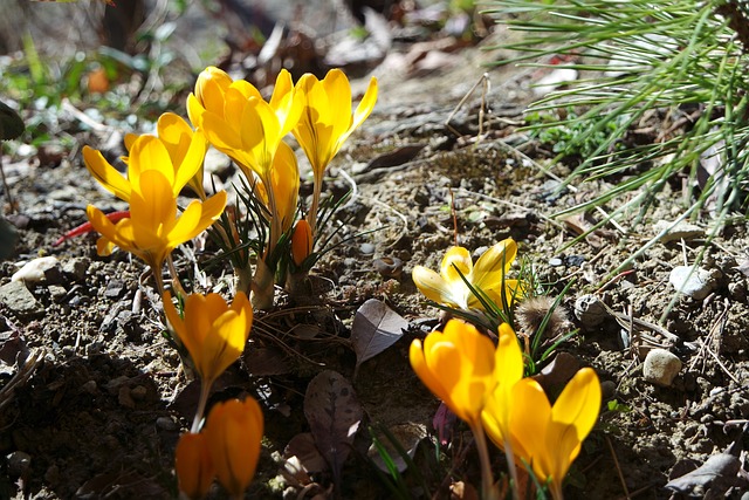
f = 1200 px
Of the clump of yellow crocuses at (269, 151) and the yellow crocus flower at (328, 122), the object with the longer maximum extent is the clump of yellow crocuses.
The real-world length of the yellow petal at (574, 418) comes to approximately 3 centimetres.
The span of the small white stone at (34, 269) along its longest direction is 2 centimetres.
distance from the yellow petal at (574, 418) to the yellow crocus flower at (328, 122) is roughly 14 centimetres
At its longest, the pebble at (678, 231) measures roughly 2 centimetres.
